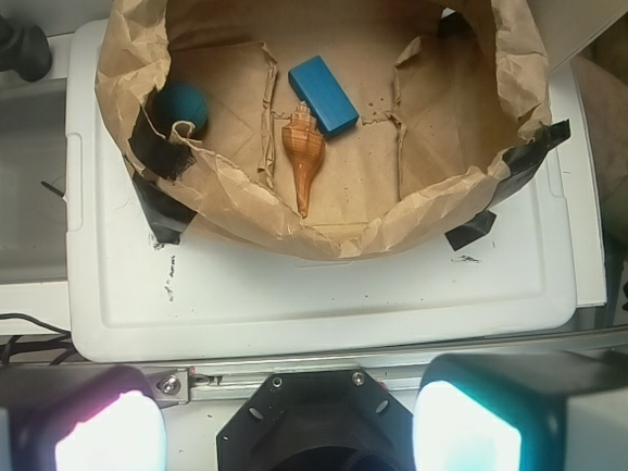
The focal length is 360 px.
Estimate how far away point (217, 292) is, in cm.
28.0
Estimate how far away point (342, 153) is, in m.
0.288
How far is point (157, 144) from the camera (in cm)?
16.6
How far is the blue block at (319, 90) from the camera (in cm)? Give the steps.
True size ≈ 6.3 cm
Opposite edges: (302, 64), (344, 130)
Size in pixels = √((344 - 302)² + (130 - 64)²) = 78 px
Depth = focal length × true size / size in pixels = 360 × 6.3 / 78 = 29.1 cm
